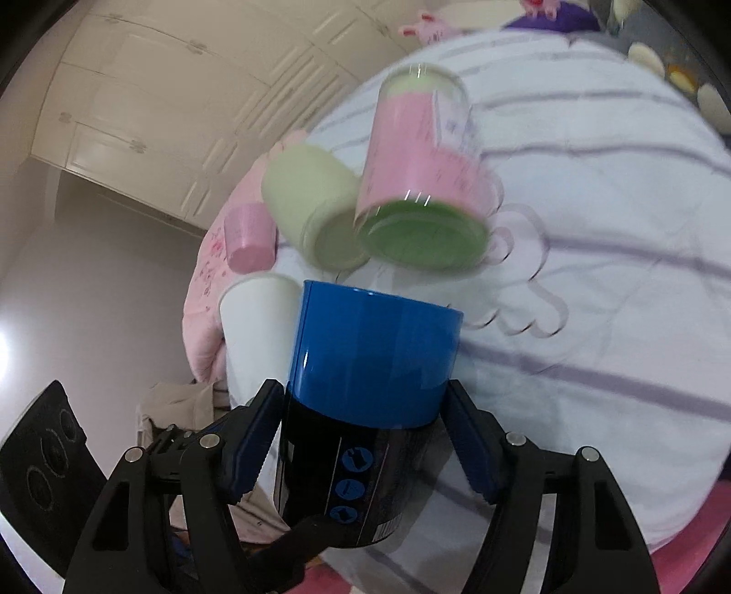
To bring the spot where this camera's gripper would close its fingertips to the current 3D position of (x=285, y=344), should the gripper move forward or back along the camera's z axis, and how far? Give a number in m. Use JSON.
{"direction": "forward", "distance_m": 0.046}

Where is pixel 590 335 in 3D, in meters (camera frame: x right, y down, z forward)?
(0.095, 0.009, 0.088)

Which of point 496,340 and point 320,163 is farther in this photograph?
point 320,163

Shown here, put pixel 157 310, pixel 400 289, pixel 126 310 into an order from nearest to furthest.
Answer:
pixel 400 289 → pixel 126 310 → pixel 157 310

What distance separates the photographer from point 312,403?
0.300ft

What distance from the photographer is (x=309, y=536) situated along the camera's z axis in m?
0.07

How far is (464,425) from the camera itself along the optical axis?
0.09 metres

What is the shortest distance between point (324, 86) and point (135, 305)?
237.3 centimetres

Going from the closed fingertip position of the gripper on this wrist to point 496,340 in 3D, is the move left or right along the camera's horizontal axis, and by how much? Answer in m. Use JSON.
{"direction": "right", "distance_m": 0.062}

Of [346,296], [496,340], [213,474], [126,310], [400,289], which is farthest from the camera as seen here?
[126,310]

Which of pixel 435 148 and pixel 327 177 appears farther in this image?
pixel 327 177

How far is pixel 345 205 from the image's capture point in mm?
161

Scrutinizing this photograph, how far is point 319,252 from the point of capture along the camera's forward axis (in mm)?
177

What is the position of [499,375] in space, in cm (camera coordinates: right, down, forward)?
(6.3, 2.8, 11.3)

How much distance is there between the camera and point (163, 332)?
2108 millimetres

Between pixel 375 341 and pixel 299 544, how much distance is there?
7.5 cm

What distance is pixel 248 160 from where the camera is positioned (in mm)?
1649

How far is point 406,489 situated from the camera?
10.1 centimetres

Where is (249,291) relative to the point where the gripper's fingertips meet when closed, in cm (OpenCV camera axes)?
(-7.9, -5.2, 5.9)

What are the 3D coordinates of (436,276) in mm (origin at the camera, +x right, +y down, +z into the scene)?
(43, -21, 153)

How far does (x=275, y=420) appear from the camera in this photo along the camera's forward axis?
0.10 metres

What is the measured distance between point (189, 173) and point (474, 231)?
2149 mm

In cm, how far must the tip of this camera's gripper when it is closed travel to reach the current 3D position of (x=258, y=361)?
7.5

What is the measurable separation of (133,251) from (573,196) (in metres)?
3.26

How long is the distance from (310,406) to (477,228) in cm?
9.5

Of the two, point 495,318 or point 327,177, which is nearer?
point 495,318

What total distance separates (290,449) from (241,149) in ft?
6.69
